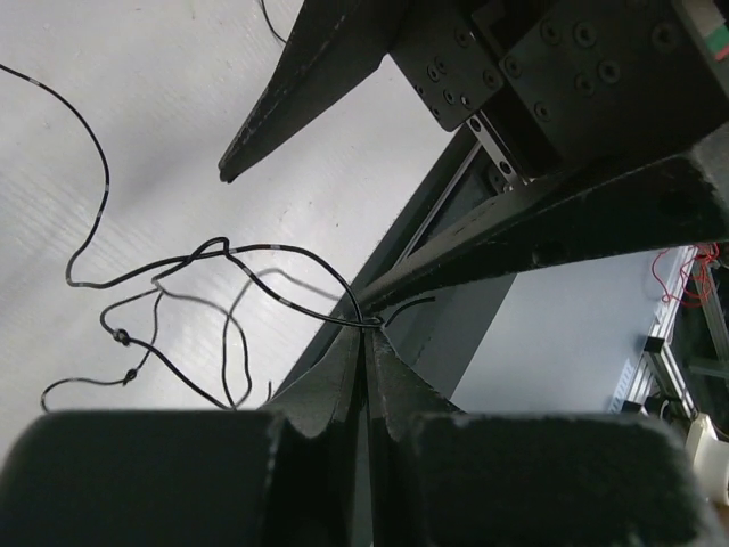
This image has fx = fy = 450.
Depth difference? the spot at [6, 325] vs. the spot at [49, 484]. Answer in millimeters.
194

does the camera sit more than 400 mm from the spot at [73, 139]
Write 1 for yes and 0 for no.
0

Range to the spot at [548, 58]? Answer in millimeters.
112

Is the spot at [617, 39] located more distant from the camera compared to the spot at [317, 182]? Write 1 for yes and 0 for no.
0

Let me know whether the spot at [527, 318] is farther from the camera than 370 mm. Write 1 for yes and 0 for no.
1

